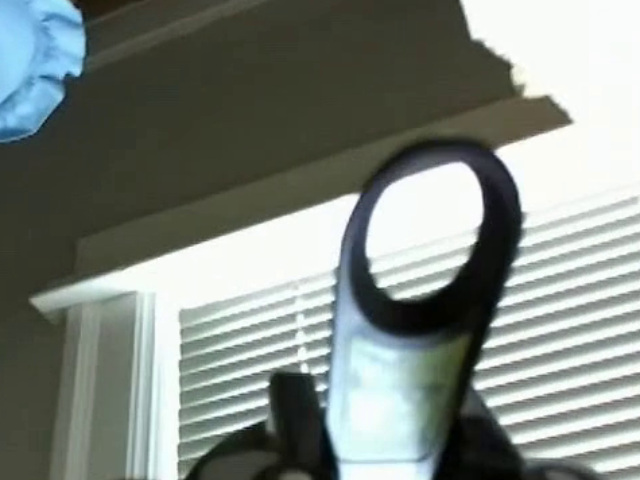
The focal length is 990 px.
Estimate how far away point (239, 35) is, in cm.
122.1
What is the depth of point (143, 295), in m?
1.020
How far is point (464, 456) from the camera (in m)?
0.141
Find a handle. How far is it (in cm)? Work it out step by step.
Position in the image: (400, 387)
Opposite edges: (333, 319), (478, 356)
Size in the image = sqrt((478 - 333)**2 + (356 - 319)**2) = 150 px
Real size ~ 2.0 cm
Depth = focal length * real size / size in the image = 990 * 2.0 / 150 = 13.2 cm
